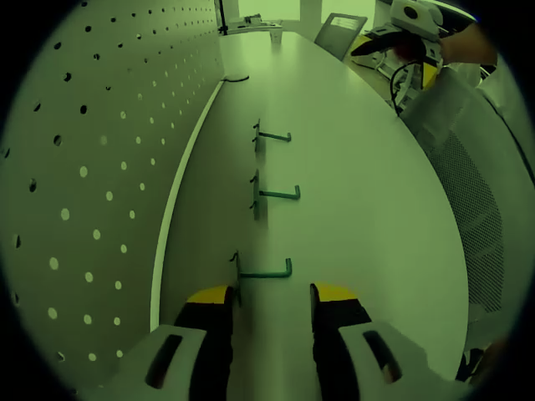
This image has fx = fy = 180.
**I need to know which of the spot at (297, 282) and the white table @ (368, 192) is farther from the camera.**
the white table @ (368, 192)

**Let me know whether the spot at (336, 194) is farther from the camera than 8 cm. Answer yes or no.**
yes

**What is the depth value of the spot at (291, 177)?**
17.2 cm

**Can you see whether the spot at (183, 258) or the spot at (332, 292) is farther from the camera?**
the spot at (183, 258)

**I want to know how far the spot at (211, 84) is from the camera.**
24.9 cm

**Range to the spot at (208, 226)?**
14.8 cm

